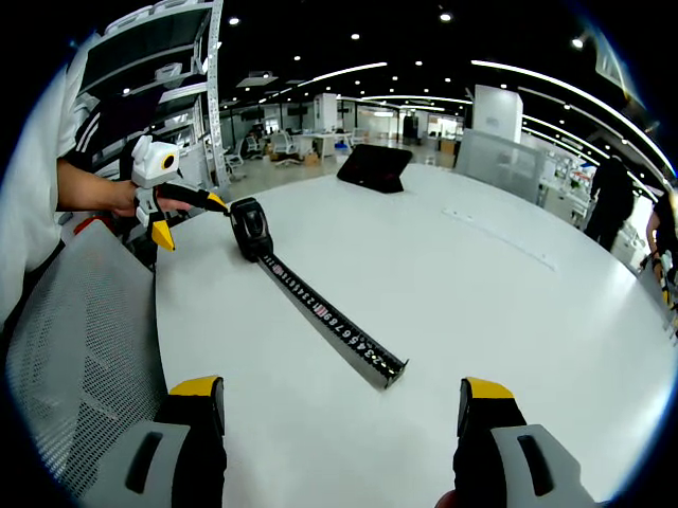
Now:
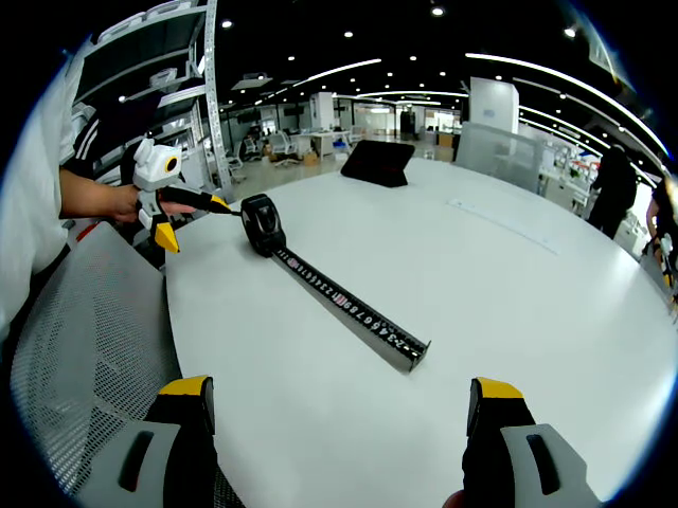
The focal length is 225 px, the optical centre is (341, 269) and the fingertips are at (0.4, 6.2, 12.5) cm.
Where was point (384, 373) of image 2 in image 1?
[359, 388]
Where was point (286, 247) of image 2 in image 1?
[272, 252]
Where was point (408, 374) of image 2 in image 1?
[383, 391]
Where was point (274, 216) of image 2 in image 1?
[262, 221]
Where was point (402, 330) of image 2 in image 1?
[379, 346]
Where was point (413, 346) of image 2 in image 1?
[390, 363]
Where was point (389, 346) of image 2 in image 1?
[365, 362]
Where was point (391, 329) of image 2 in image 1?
[369, 345]
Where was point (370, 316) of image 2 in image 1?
[349, 330]
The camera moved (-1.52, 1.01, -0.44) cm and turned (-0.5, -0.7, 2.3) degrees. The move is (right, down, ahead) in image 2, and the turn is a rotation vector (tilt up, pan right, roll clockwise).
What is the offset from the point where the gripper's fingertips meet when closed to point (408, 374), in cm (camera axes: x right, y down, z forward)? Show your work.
Same point in image 1: (383, 391)
Lens distortion: large, but it mostly cancels out here
Corrected for the turn = (383, 391) rotated by (0.5, 0.7, -2.3) degrees = (390, 387)
Parallax in x = 390 - 408 = -18 px
Pixels from centre = 390 - 341 = 49 px
Depth = (focal length · move right - pixels from centre · move ahead) / parallax = (225 · (-1.52) - 49 · (-0.44)) / (-18) = (-342 - (-21.56)) / (-18) = -320.44 / (-18) = 17.8 cm
Right of the camera ≈ 5.9 cm
Down from the camera ≈ 9.3 cm
From the fingertips = (right, down, depth) - fingertips = (5.9, 9.3, 17.8) - (0.4, 6.2, 12.5) = (5.5, 3.1, 5.3) cm
Between the fingers? no
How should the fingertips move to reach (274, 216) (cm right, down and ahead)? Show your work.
Same point in image 1: (262, 221)
Lens distortion: too large to triangulate
Depth by eye ≈ 30.7 cm
Right of the camera ≈ -9.6 cm
Down from the camera ≈ -7.6 cm
From the fingertips = (right, down, depth) - fingertips = (-9.6, -7.6, 30.7) - (0.4, 6.2, 12.5) = (-10.0, -13.8, 18.2) cm
Between the fingers? no
